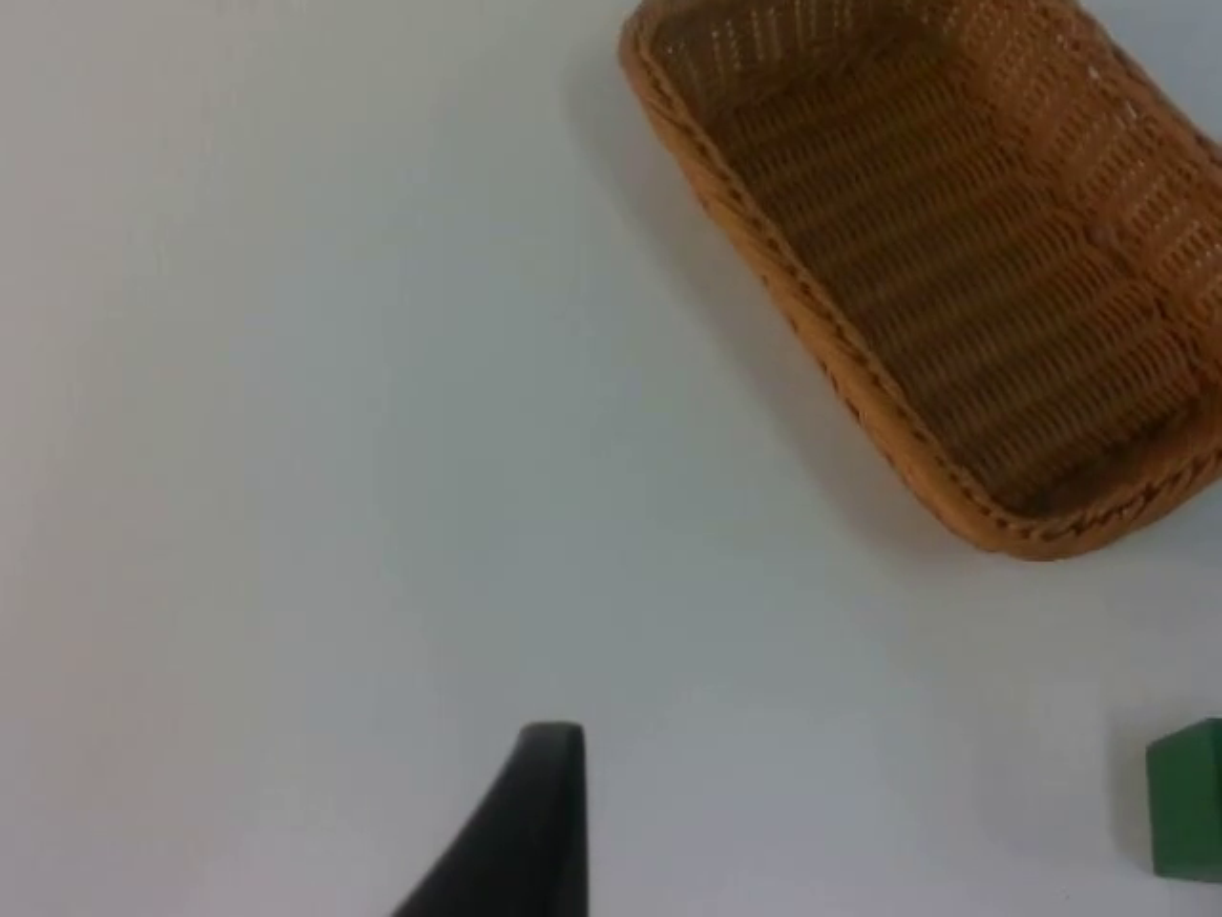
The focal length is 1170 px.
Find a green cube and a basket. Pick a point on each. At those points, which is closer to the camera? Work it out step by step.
Green cube: at (1186, 759), depth: about 41.5 cm
Basket: at (965, 195), depth: about 53.3 cm
Comparison: 41.5 < 53.3
Closer: green cube
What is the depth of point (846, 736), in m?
0.44
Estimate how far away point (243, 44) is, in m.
0.56
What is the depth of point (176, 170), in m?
0.53
